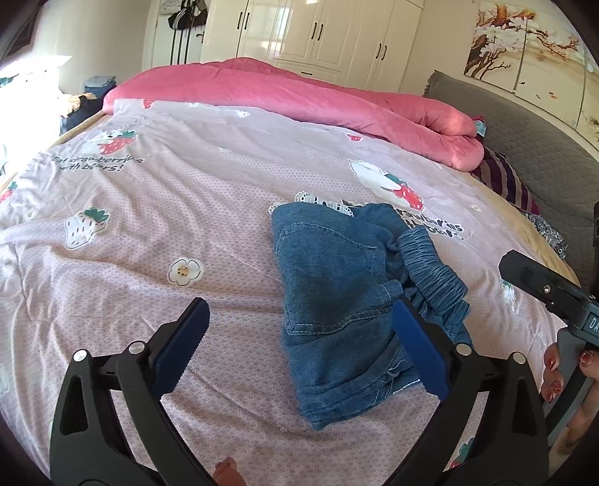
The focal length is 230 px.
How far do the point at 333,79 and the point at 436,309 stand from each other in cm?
277.2

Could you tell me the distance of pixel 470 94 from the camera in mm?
1171

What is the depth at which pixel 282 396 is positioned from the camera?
132 millimetres

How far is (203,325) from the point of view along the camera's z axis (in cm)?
9.2

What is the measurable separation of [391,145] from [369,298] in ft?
1.930

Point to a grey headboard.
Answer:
(531, 127)

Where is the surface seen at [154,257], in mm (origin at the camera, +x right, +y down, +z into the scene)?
(-139, 18, 191)

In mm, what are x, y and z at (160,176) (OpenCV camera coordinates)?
(-198, -89, 279)

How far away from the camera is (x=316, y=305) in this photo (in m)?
0.149

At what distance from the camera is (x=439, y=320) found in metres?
0.154

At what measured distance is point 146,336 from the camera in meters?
0.135

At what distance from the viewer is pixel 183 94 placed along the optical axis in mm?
510

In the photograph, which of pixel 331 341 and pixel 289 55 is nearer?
pixel 331 341

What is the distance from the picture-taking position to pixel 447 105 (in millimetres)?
821

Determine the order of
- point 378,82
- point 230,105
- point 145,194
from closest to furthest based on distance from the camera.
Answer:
point 145,194
point 230,105
point 378,82

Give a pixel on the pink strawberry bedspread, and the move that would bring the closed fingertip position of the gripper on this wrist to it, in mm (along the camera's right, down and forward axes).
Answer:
(149, 231), offset (-159, -42, 78)

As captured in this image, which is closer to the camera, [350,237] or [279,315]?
[279,315]

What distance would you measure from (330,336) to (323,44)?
2.793 meters

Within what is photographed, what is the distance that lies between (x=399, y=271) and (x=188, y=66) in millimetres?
954
